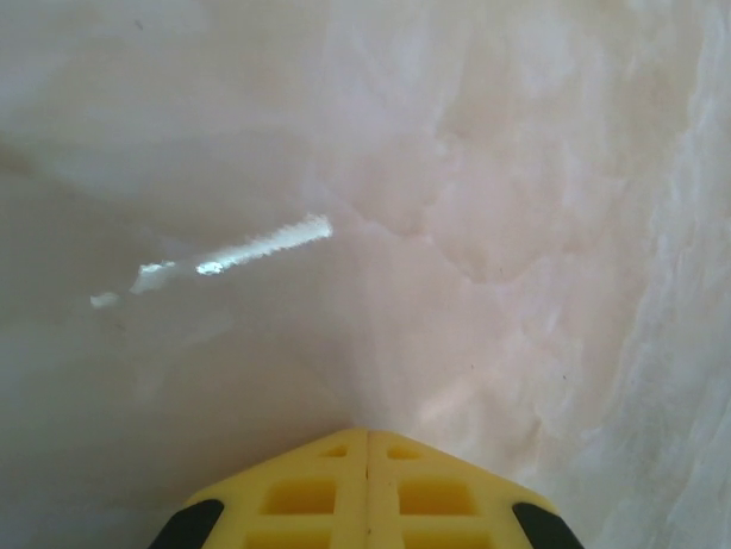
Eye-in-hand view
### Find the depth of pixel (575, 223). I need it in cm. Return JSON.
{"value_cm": 12.8}

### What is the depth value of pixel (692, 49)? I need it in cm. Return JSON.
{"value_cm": 15.7}

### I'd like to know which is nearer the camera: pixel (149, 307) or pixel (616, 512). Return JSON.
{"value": "pixel (149, 307)"}

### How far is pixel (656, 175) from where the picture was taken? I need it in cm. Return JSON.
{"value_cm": 15.2}

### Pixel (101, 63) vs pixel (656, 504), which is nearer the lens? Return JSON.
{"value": "pixel (101, 63)"}

